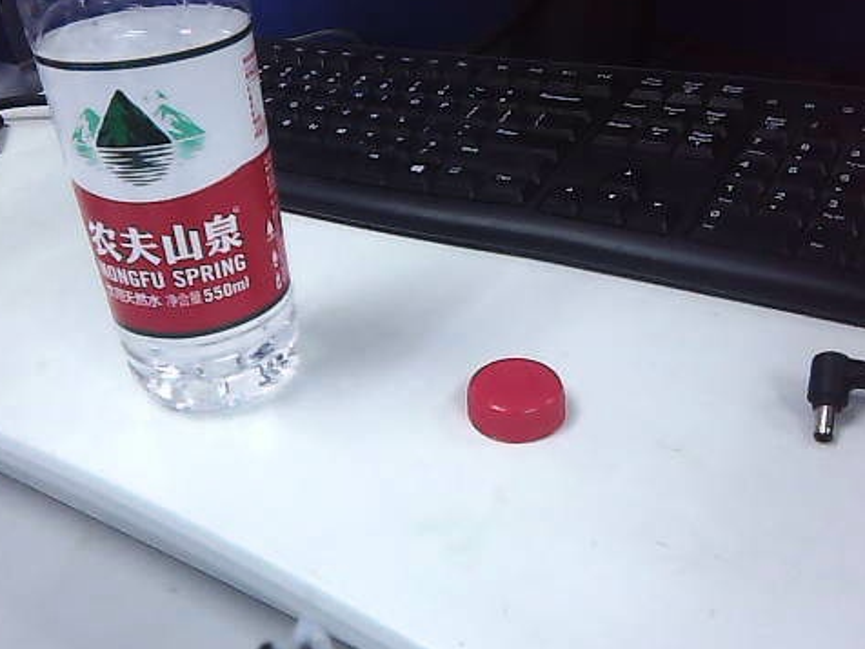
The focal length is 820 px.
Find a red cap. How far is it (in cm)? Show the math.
Position in the image: (515, 395)
Endpoints: (467, 399), (564, 399)
Apparent size = 564 - 467 = 97 px
Real size ~ 3.1 cm
Depth = focal length * real size / apparent size = 820 * 3.1 / 97 = 26.2 cm
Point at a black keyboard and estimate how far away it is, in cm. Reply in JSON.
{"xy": [780, 195], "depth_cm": 32.9}
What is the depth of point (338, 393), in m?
0.296
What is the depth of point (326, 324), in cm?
33.4
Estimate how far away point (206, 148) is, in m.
0.238
